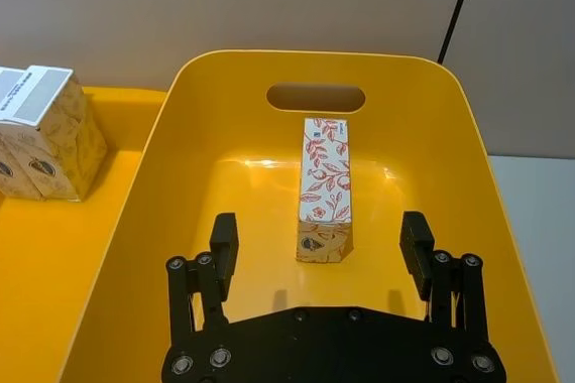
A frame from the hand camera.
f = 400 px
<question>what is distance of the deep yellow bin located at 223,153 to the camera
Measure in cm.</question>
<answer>approx. 37.0 centimeters</answer>
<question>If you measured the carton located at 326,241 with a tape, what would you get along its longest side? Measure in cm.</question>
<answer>approx. 11.3 centimeters</answer>
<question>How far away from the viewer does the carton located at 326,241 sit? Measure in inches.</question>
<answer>approx. 11.1 inches</answer>
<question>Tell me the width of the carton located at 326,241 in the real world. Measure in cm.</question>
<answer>approx. 3.5 centimeters</answer>
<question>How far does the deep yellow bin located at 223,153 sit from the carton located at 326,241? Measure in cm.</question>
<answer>approx. 13.9 centimeters</answer>
